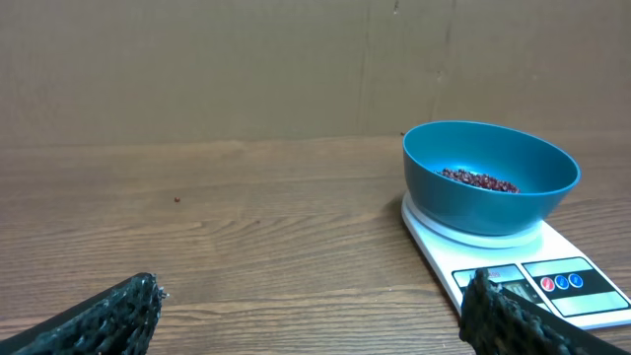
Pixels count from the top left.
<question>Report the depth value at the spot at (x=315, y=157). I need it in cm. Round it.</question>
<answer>55cm</answer>
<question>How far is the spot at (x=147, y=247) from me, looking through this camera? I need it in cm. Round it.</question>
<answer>35cm</answer>
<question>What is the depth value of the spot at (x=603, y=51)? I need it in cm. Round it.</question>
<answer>60cm</answer>
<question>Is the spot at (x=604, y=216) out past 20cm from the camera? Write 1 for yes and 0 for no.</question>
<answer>1</answer>
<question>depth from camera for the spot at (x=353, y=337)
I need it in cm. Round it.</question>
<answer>26cm</answer>
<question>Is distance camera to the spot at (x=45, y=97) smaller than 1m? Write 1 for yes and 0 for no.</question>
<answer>1</answer>
